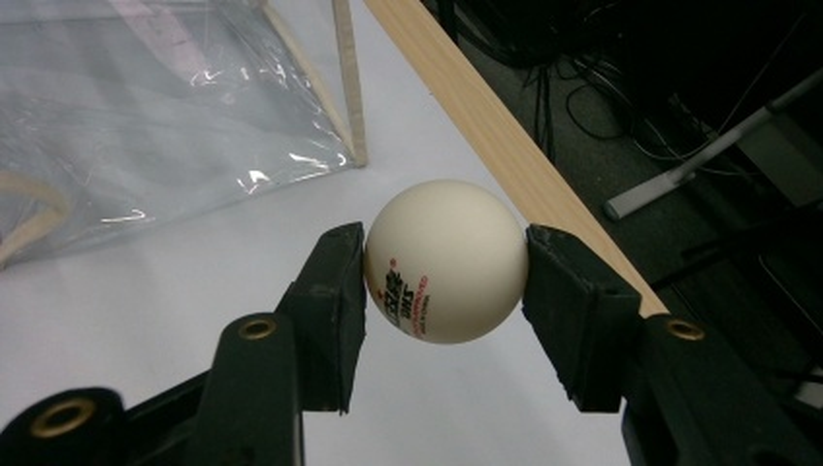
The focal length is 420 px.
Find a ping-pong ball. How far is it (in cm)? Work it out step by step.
Position in the image: (447, 257)
Edge pixels: (365, 262), (526, 262)
Apparent size = 526 − 365 = 161 px
Physical size ≈ 3.5 cm
Depth = focal length × physical size / apparent size = 420 × 3.5 / 161 = 9.1 cm
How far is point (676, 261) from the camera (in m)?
1.318
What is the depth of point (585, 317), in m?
0.072
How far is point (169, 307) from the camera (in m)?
0.257
